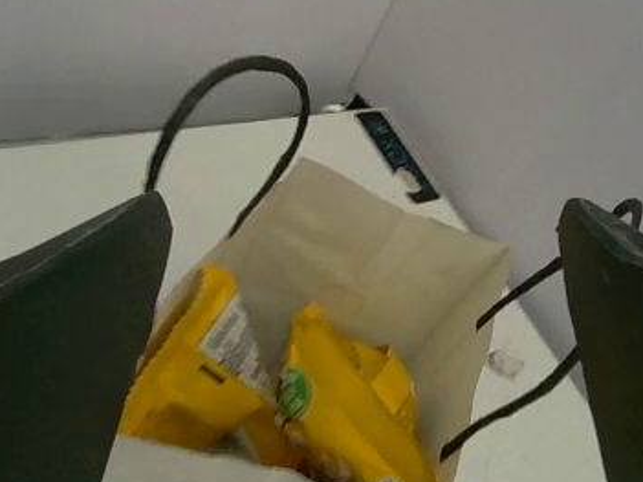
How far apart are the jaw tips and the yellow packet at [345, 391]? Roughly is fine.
Approximately 4 inches.
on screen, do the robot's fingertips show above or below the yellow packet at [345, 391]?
Above.
